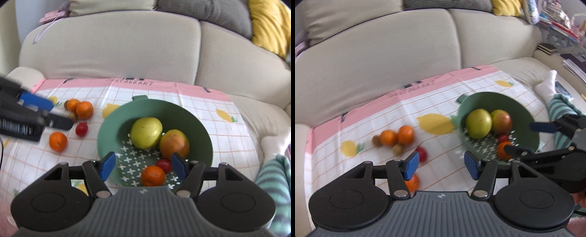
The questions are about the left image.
Find the depth of the small red fruit @ (164, 165).
25.4 cm
camera to the green pear @ (146, 132) longer than camera to the orange @ (153, 175)?
yes
Measure the green pear @ (146, 132) to the reddish pear @ (174, 143), straight line.
5.7 cm
Measure the bowl @ (198, 128) to the small red fruit @ (164, 165), straight line.
10.1 cm
Depth reading at the reddish pear @ (174, 143)?
24.9 cm
Which one is less deep in the scene, the bowl @ (198, 128) or point (161, 48)?
the bowl @ (198, 128)
From the camera, how far is point (165, 20)?
43.8 cm
What's the camera depth reading for point (135, 149)?
30.0 cm
